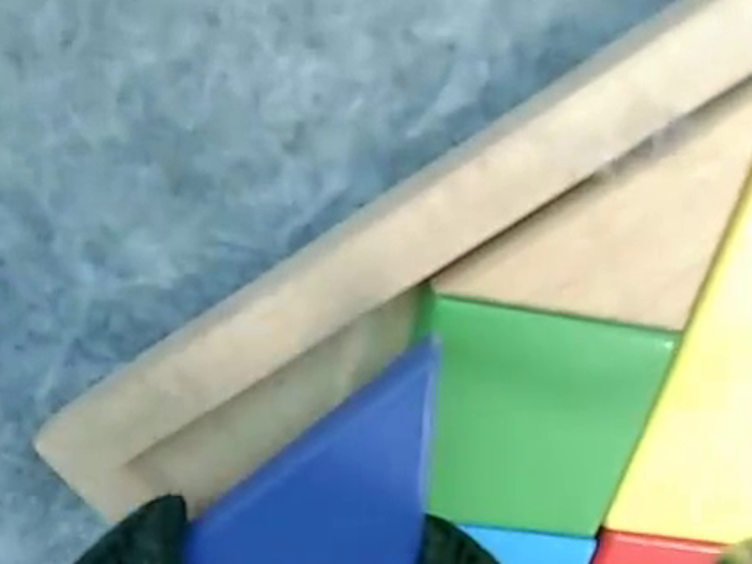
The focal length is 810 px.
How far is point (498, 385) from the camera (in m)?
0.11
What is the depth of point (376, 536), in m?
0.11
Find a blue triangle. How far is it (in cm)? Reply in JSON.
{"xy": [305, 552], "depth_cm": 11.1}
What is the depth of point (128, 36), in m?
0.10
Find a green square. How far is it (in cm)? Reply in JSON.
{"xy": [546, 394], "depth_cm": 11.3}
